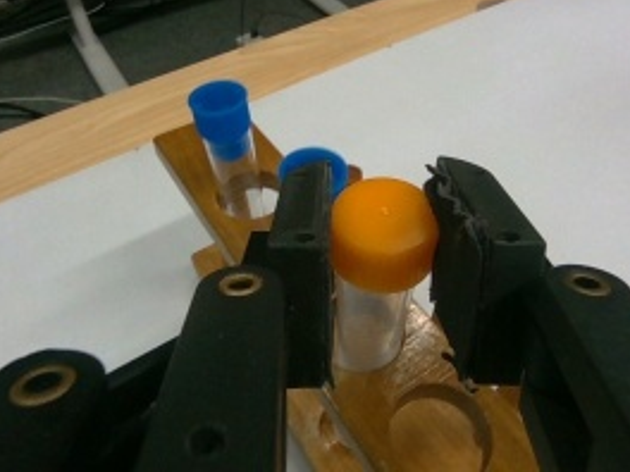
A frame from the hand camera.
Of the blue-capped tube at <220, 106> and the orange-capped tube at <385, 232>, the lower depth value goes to the orange-capped tube.
